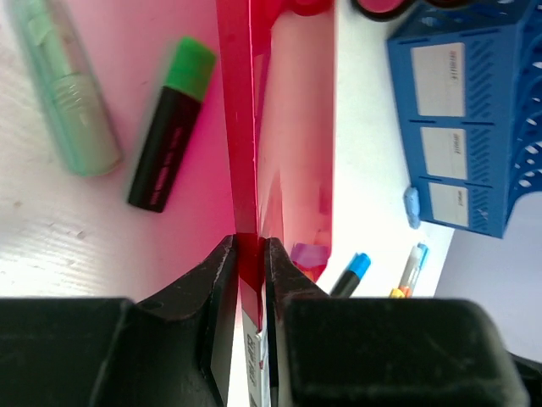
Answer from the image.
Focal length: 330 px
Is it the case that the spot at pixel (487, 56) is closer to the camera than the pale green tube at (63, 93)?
no
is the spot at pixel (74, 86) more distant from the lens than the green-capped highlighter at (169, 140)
no
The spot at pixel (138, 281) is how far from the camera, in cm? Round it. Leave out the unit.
21
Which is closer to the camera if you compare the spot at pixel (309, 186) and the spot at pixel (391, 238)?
spot at pixel (309, 186)
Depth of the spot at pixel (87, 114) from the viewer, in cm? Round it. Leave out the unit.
16
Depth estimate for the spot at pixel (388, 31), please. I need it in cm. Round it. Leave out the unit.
38
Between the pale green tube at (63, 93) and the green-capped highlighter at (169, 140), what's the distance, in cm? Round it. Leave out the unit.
6
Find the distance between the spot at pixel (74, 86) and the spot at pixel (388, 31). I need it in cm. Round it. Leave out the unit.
35
